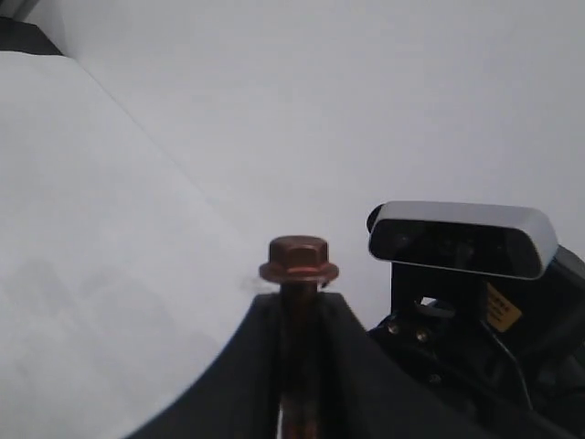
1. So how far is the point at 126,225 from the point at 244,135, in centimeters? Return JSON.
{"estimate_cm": 21.0}
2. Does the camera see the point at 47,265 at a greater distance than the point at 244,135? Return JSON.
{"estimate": false}
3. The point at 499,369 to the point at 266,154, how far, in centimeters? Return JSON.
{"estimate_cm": 47.1}
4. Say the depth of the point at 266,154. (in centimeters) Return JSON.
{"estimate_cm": 63.1}
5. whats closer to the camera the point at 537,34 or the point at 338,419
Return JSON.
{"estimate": "point at 338,419"}
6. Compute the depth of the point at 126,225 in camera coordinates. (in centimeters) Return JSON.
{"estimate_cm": 50.0}
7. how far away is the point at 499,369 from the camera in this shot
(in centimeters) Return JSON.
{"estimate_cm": 19.9}
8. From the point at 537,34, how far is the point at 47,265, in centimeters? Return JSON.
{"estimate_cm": 56.2}
